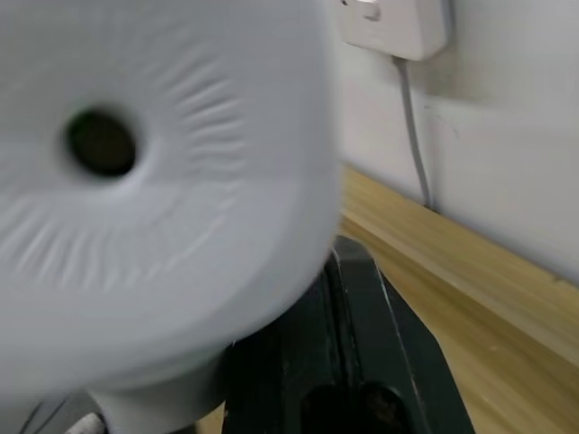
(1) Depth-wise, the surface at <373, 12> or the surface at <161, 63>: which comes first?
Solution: The surface at <161, 63>.
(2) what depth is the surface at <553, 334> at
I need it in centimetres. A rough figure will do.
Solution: 31 cm.
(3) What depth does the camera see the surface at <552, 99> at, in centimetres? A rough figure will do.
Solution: 25 cm.
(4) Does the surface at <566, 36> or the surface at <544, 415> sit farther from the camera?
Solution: The surface at <544, 415>.
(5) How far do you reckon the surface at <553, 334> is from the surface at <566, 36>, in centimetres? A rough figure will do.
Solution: 20 cm.
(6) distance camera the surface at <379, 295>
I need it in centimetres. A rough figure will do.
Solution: 7 cm.
